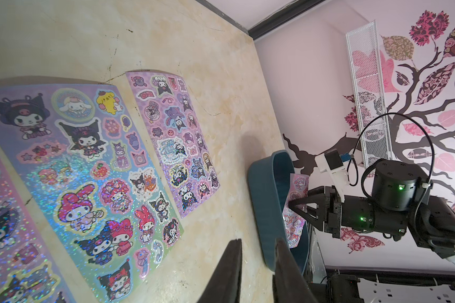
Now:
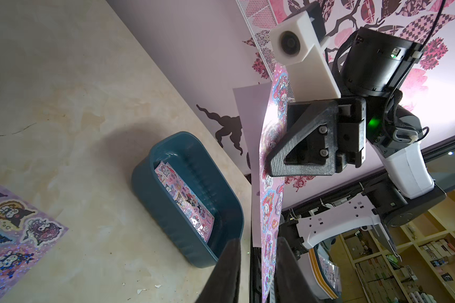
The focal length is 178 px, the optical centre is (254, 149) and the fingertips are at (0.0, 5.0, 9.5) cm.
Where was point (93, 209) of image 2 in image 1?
[230, 180]
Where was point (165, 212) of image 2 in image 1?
[266, 204]
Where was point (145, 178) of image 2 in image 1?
[262, 172]
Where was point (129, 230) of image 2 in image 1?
[240, 206]
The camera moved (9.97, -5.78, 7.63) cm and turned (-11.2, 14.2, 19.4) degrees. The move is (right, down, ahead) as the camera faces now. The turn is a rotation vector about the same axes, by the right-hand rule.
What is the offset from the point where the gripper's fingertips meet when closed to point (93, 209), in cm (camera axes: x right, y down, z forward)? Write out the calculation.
Same point in image 1: (230, 180)
Lens distortion: small
With the camera's turn undone = (230, 180) rotated by (11.2, -14.2, -19.4) degrees = (191, 160)
Shift in x = 191 - 93 = 98 px
Pixels from centre = 191 - 254 = -63 px
Depth = (focal length × move right - pixels from centre × move ahead) / shift = (178 × 9.97 - (-63) × 7.63) / 98 = (1774.66 - (-480.69)) / 98 = 2255.35 / 98 = 23.0 cm
Right of the camera ≈ -20.8 cm
Down from the camera ≈ 7.3 cm
From the fingertips = (right, down, depth) - fingertips = (-20.8, 7.3, 23.0) - (0.0, 5.0, 9.5) = (-20.8, 2.3, 13.5) cm
Between the fingers? no
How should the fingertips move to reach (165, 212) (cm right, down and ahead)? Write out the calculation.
Same point in image 1: (266, 204)
Lens distortion: small
With the camera's turn undone = (266, 204) rotated by (11.2, -14.2, -19.4) degrees = (234, 169)
Shift in x = 234 - 165 = 69 px
Pixels from centre = 234 - 254 = -20 px
Depth = (focal length × move right - pixels from centre × move ahead) / shift = (178 × 9.97 - (-20) × 7.63) / 69 = (1774.66 - (-152.6)) / 69 = 1927.26 / 69 = 27.9 cm
Right of the camera ≈ -14.1 cm
Down from the camera ≈ 9.2 cm
From the fingertips = (right, down, depth) - fingertips = (-14.1, 9.2, 27.9) - (0.0, 5.0, 9.5) = (-14.1, 4.2, 18.4) cm
Between the fingers? no
